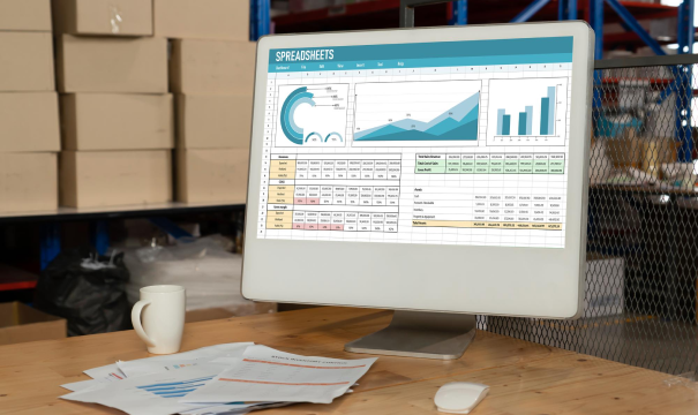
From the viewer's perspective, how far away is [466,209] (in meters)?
0.98

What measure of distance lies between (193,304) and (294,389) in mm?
1669

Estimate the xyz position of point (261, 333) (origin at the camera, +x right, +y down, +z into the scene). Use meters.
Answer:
(-0.14, 0.20, 1.13)

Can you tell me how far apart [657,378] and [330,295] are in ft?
1.41

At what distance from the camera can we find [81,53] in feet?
7.95

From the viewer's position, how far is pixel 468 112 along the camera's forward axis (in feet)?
3.25

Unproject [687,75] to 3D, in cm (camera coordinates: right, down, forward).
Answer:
(55, -21, 119)

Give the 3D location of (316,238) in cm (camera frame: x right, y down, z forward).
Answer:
(-5, 4, 103)

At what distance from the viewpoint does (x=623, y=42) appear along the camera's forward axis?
4562 millimetres

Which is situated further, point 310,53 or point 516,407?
point 310,53

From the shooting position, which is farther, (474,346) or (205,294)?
(205,294)

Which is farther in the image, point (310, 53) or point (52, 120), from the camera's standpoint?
point (52, 120)

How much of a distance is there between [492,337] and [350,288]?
0.24 meters

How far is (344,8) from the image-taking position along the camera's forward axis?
400 cm

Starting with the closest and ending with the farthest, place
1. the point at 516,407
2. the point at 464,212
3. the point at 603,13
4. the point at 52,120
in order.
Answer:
the point at 516,407 → the point at 464,212 → the point at 52,120 → the point at 603,13

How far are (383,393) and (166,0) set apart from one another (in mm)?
2077

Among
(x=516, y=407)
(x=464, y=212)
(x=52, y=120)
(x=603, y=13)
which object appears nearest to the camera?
(x=516, y=407)

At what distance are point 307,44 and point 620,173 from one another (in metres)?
0.59

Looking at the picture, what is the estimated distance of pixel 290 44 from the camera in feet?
3.52

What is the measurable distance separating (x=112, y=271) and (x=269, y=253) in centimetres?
151

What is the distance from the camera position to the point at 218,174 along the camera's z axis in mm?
2721

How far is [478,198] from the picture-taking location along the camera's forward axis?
972 millimetres

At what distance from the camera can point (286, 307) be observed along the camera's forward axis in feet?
5.08
